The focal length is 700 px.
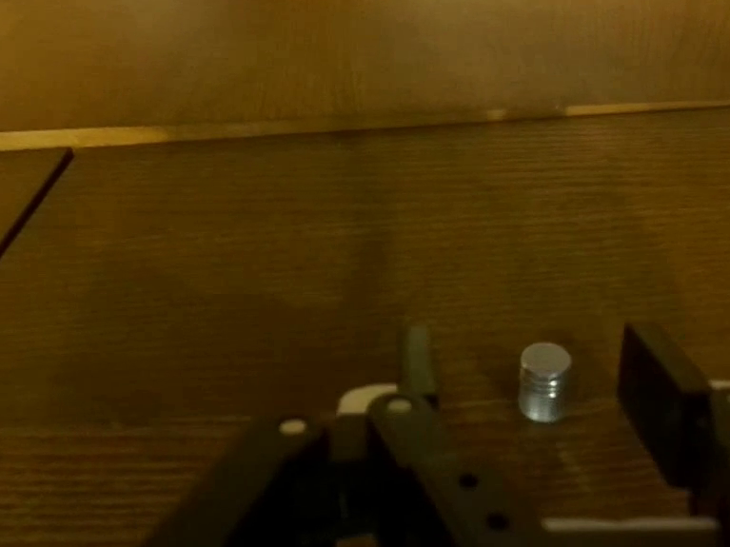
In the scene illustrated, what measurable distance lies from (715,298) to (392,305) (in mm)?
96

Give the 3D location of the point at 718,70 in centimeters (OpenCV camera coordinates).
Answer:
(17.0, -9.8, 33.0)

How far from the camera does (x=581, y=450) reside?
16.4cm

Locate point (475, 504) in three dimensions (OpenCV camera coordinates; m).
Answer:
(0.015, 0.031, 0.091)

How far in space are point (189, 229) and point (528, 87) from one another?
0.17 meters

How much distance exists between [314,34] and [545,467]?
1.030ft

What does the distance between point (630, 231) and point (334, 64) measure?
197 mm

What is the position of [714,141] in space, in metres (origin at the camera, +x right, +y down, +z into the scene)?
(0.141, -0.054, 0.277)

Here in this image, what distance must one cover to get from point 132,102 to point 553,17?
23.9 centimetres

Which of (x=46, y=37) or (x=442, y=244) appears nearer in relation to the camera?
(x=442, y=244)

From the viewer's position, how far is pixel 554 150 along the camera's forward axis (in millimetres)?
283

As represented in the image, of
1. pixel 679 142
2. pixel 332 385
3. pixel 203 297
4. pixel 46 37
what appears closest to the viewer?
pixel 332 385

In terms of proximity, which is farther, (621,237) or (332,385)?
(621,237)

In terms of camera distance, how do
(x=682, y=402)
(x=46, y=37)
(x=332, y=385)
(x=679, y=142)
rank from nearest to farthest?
(x=682, y=402)
(x=332, y=385)
(x=679, y=142)
(x=46, y=37)

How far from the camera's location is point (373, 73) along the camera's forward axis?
0.35m

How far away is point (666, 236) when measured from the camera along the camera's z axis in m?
0.23

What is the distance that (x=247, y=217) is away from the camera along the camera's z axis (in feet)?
0.86

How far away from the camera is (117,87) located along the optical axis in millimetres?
357

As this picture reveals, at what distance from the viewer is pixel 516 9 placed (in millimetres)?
422

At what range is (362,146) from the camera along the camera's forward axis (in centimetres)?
29.9

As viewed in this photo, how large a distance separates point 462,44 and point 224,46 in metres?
0.13

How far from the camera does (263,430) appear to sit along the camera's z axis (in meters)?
0.12

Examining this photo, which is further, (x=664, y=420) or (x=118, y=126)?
(x=118, y=126)
